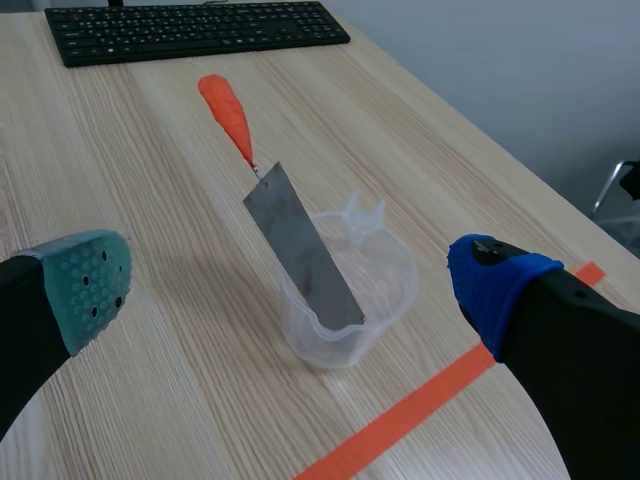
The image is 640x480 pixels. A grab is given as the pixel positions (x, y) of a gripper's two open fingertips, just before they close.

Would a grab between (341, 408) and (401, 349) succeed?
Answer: No

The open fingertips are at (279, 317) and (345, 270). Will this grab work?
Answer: Yes

